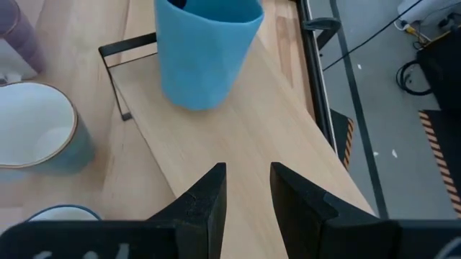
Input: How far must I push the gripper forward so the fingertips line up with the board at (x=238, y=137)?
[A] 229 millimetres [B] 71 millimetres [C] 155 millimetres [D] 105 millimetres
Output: C
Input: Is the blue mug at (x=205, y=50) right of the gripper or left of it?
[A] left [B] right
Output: A
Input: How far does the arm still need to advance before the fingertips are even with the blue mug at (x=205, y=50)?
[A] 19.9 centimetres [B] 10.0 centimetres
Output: B
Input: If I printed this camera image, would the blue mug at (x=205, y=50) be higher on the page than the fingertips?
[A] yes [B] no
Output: A
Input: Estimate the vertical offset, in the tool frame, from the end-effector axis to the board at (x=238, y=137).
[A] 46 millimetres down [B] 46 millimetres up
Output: A
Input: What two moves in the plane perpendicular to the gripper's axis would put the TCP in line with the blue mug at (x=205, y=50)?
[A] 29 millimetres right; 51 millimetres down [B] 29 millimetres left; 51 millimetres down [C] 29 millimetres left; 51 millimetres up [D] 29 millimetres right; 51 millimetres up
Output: C
